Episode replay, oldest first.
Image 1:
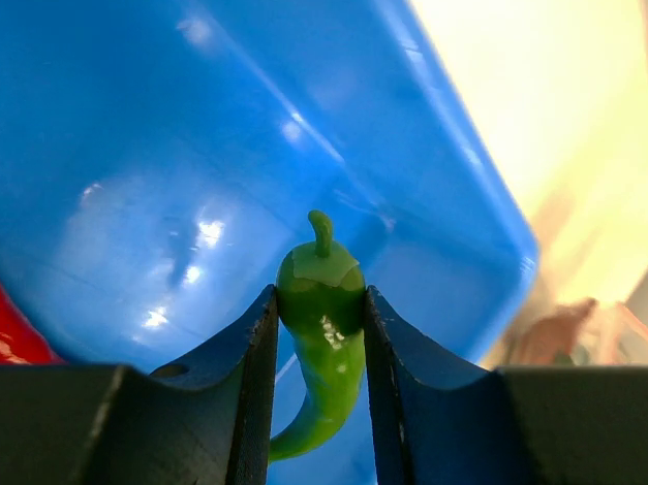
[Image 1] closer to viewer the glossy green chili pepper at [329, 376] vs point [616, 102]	glossy green chili pepper at [329, 376]
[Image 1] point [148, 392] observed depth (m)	0.043
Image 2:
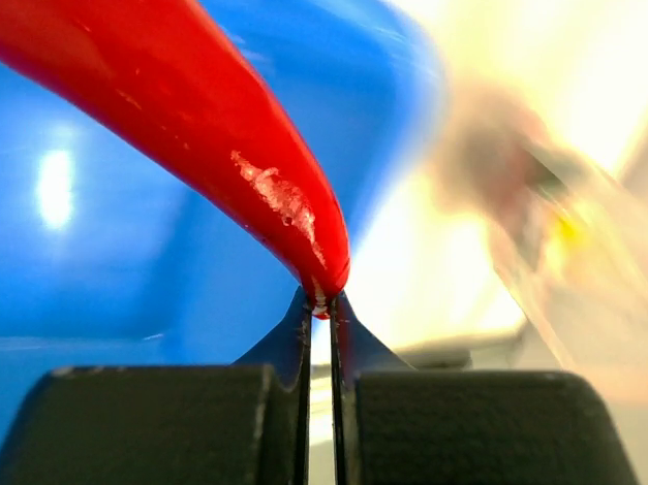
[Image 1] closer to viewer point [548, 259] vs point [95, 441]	point [95, 441]
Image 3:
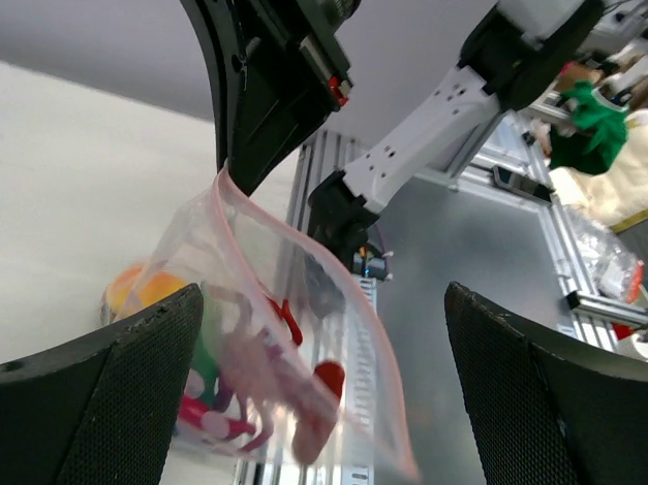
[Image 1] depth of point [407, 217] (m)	0.339
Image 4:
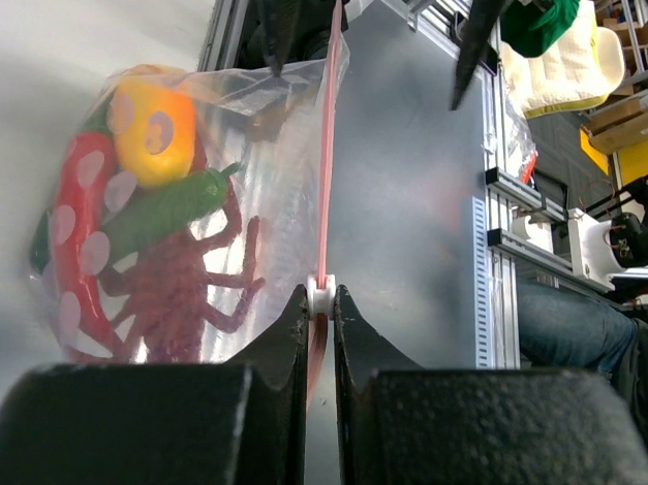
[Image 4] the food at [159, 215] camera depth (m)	0.275
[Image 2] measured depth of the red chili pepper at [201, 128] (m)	0.081
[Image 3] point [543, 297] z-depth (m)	0.718
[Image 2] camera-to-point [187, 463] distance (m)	0.030
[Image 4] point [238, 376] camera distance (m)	0.035
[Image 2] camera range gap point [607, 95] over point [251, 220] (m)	0.433
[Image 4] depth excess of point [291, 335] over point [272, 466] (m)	0.050
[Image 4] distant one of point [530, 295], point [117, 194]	point [530, 295]
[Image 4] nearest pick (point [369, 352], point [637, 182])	point [369, 352]
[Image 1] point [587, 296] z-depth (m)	0.695
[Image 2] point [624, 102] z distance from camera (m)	0.570
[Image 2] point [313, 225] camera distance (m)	0.106
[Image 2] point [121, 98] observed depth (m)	0.073
